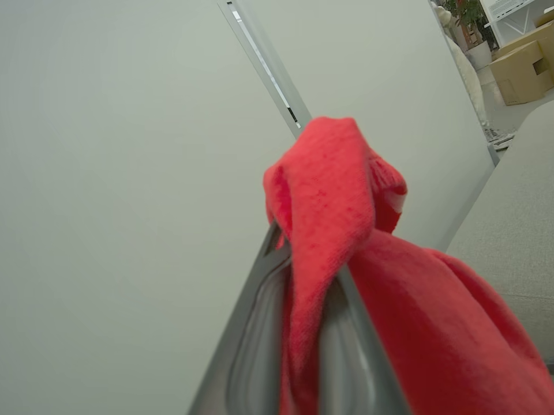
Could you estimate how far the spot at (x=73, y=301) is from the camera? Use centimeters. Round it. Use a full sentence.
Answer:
From the viewpoint of this photo, the spot at (x=73, y=301) is 48 cm away.
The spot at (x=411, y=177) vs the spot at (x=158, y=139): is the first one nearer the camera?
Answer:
No.
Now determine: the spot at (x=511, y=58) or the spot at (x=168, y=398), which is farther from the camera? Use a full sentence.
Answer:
When the spot at (x=511, y=58) and the spot at (x=168, y=398) are compared by camera distance, the farther is the spot at (x=511, y=58).
